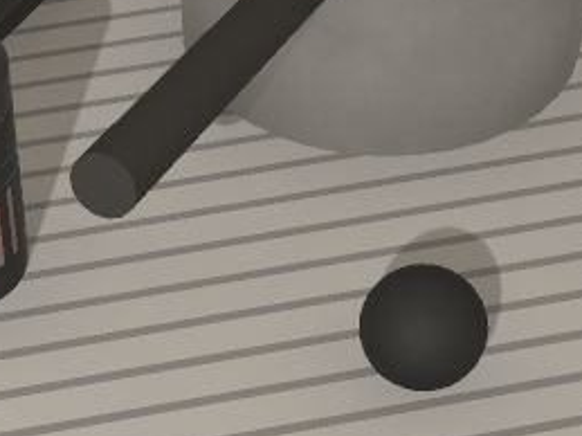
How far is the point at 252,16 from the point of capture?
0.62 m

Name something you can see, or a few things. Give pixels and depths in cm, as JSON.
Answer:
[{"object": "ball", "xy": [423, 327], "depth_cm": 60.9}]

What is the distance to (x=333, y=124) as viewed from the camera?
72.1 cm

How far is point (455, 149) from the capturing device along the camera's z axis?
0.73 meters

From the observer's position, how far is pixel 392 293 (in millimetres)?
617

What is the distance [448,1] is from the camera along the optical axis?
679mm

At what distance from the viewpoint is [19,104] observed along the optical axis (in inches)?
29.48

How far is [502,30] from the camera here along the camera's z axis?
0.70 m
